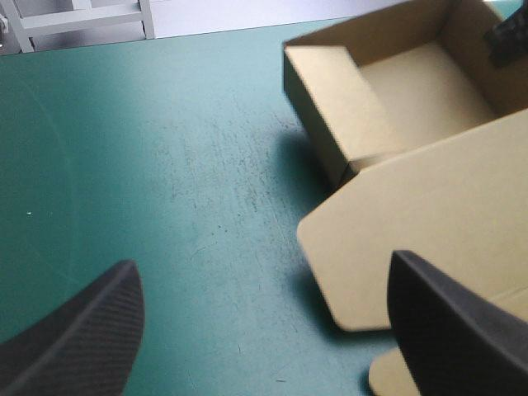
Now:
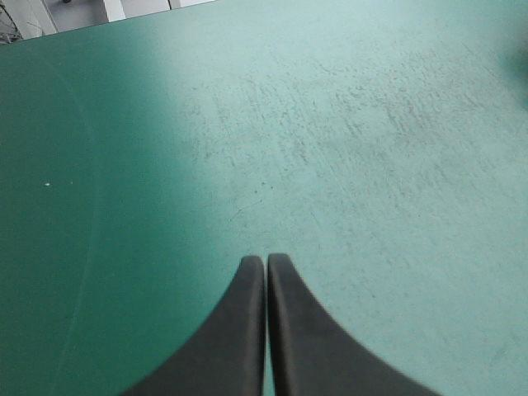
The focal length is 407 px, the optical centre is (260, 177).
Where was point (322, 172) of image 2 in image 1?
[268, 220]
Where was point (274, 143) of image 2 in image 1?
[231, 189]
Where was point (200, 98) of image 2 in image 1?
[169, 138]
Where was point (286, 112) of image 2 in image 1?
[243, 160]
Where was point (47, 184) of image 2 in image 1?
[29, 213]
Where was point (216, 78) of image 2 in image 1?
[184, 119]
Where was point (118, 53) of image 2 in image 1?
[94, 82]
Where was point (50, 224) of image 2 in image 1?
[33, 253]
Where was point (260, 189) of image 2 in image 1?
[216, 232]
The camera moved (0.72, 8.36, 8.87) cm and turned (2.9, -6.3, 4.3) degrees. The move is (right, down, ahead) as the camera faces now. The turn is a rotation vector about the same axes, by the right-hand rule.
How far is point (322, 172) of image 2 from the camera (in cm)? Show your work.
In image 1: (268, 220)
Lens distortion: small
Corrected for the turn = (268, 220) rotated by (-2.9, 6.3, -4.3) degrees = (317, 239)
Disparity in y = 239 - 172 = 67 px
Pixels from centre = 239 - 177 = 62 px
Depth = (focal length × move down - pixels from centre × move ahead) / disparity = (407 × 8.36 - 62 × 8.87) / 67 = (3402.52 - 549.94) / 67 = 2852.58 / 67 = 42.6 cm
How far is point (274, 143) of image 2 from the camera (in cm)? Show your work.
In image 1: (231, 189)
Lens distortion: small
Corrected for the turn = (231, 189) rotated by (-2.9, 6.3, -4.3) degrees = (278, 210)
Disparity in y = 210 - 143 = 67 px
Pixels from centre = 210 - 177 = 33 px
Depth = (focal length × move down - pixels from centre × move ahead) / disparity = (407 × 8.36 - 33 × 8.87) / 67 = (3402.52 - 292.71) / 67 = 3109.81 / 67 = 46.4 cm
